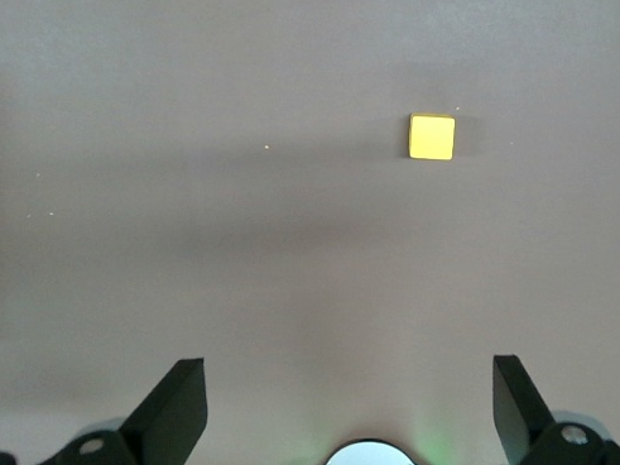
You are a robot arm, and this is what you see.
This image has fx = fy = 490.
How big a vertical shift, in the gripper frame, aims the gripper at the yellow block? Moving 8.0 centimeters up aligns it.
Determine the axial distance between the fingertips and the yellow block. 42.4 centimeters ahead.
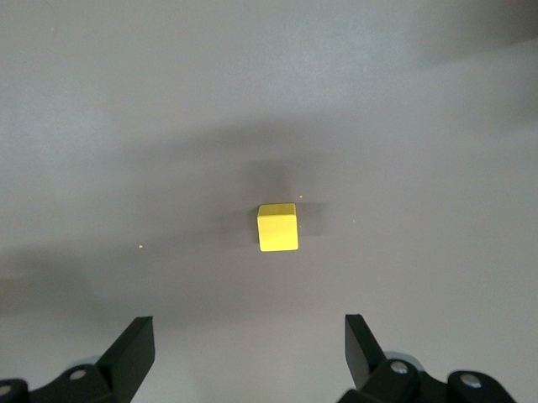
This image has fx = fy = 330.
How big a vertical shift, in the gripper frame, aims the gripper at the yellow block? Moving 1.0 centimeters up aligns it.
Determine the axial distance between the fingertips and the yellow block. 25.5 centimeters ahead.
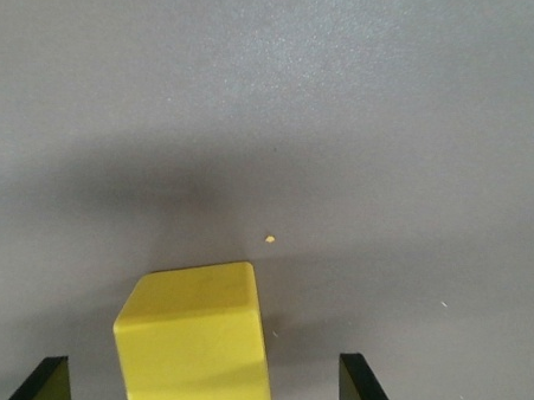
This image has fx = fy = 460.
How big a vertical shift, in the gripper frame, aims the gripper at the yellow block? Moving 1.1 centimeters up aligns it.
